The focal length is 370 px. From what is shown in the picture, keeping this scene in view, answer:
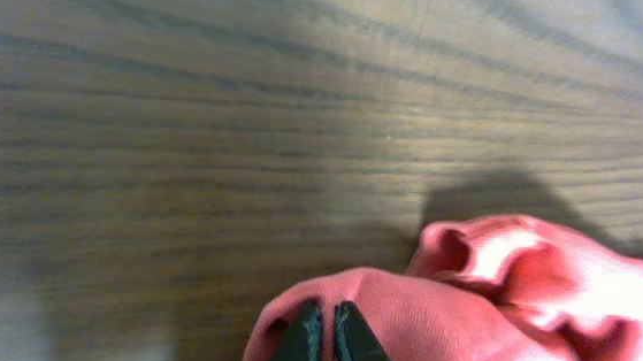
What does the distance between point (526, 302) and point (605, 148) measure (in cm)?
9.1

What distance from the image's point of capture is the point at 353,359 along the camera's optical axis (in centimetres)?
6.3

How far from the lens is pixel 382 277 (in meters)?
0.108

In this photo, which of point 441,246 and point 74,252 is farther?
point 441,246

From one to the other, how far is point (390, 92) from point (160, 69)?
71 mm

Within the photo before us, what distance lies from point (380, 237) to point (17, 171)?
10.1cm

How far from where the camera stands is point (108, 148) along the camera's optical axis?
98mm

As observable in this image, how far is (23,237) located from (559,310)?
0.159 metres

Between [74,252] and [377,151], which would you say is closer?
[74,252]

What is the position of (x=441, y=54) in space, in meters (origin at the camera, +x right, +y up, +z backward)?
(0.043, 0.045, -0.134)

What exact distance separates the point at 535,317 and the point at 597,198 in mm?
76

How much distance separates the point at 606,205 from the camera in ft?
0.538

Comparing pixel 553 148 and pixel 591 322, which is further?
pixel 553 148

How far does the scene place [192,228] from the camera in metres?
0.105

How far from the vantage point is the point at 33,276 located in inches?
3.62

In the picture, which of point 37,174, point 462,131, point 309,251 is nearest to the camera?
point 37,174

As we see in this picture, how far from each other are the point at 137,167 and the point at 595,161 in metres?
0.181

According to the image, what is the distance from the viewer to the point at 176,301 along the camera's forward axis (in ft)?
0.337

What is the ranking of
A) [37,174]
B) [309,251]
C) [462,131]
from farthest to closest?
[462,131] > [309,251] > [37,174]

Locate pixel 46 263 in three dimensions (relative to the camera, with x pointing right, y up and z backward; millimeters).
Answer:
(-69, -21, -93)

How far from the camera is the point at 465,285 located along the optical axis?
119mm

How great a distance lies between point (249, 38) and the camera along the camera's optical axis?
11.1 cm

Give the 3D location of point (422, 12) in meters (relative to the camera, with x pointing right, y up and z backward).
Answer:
(0.036, 0.059, -0.132)
